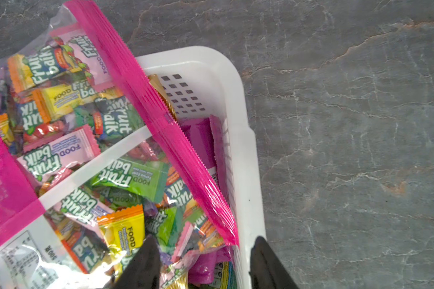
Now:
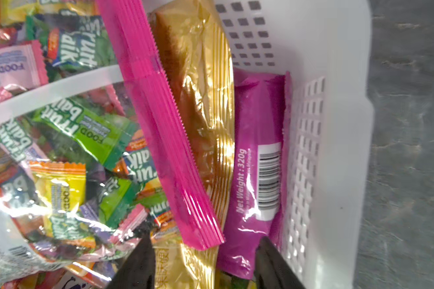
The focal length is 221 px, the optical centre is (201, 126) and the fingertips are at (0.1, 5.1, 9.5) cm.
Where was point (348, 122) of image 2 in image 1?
[242, 144]
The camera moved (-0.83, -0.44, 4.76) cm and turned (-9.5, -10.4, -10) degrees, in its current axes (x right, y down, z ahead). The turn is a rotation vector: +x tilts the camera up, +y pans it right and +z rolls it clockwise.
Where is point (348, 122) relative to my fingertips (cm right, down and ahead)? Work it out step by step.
Match in image 1: (242, 144)
Lens distortion: small
Without the rotation = (242, 144) rotated by (9.5, 10.4, 10) degrees = (284, 118)
Parallax in x = 284 − 348 = -64 px
Pixels from centre = 284 − 201 = 83 px
Depth = (focal length × move right − pixels from centre × move ahead) / parallax = (221 × (-0.83) − 83 × 4.76) / (-64) = (-183.43 − 395.08) / (-64) = -578.51 / (-64) = 9.0 cm
Right of the camera = (x − centre x) × depth / focal length = (348 − 201) × 9.0 / 221 = 6.0 cm
Down from the camera = (y − centre y) × depth / focal length = (122 − 126) × 9.0 / 221 = -0.2 cm
From the fingertips = (right, down, depth) − fingertips = (6.0, -0.2, 9.0) − (0.1, 5.1, 9.5) = (5.9, -5.3, -0.5) cm
Would closing now pinch that exact spot? no
